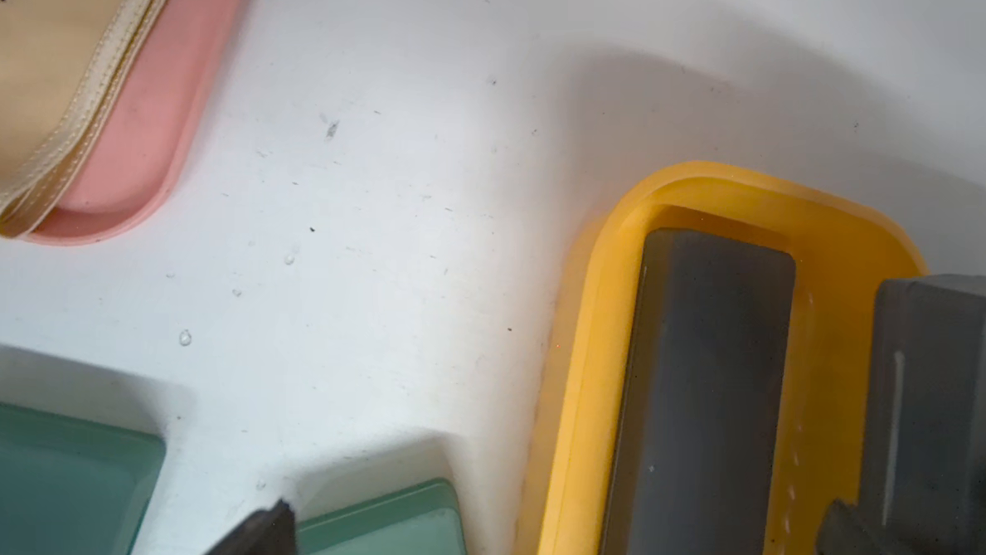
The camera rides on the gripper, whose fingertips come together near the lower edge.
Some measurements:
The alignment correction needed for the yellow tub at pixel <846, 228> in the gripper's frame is 122 mm to the right and 23 mm down.
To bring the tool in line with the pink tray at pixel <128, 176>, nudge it left.
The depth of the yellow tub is 236 mm.
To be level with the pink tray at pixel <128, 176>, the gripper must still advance 129 mm.
